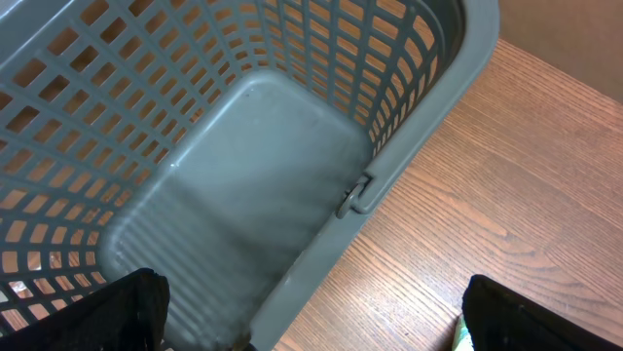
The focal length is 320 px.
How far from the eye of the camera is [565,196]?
418 millimetres

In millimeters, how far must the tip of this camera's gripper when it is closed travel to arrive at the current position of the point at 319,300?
338

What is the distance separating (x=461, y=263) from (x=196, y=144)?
1.292 ft

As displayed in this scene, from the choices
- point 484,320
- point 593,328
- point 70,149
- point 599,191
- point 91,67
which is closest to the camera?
point 484,320

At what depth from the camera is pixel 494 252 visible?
406 mm

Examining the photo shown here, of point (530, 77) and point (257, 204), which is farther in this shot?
point (530, 77)

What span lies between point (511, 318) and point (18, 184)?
37.4 centimetres

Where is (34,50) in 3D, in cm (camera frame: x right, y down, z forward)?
(-20.6, -9.3, 23.2)

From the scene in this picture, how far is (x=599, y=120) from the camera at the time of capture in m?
0.442

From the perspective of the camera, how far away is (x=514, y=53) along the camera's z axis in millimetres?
481

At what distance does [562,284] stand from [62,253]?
23.54 inches

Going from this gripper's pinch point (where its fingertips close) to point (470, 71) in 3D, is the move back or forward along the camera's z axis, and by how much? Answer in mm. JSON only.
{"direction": "forward", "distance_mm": 78}

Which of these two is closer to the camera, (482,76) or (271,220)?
(271,220)

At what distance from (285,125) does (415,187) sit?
0.658 feet

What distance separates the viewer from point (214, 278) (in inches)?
16.00

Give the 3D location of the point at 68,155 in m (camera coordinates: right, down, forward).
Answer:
(-0.238, -0.020, 0.306)

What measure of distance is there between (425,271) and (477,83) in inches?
11.34

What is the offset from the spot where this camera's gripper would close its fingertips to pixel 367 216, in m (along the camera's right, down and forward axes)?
(0.029, -0.013, 0.068)

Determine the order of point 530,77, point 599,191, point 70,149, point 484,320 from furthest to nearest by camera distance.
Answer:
point 530,77 > point 599,191 > point 70,149 > point 484,320

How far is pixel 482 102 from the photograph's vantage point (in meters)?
0.463

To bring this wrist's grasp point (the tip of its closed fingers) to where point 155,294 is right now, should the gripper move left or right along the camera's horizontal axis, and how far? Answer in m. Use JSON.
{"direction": "left", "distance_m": 0.047}

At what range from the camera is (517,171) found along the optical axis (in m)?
0.432

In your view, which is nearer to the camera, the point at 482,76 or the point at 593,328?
the point at 593,328

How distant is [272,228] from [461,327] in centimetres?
25.9

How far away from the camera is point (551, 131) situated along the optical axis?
0.443 m

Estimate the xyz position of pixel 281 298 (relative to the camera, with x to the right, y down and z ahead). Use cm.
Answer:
(-1.5, 6.1, 15.7)

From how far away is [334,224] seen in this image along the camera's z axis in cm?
16.2
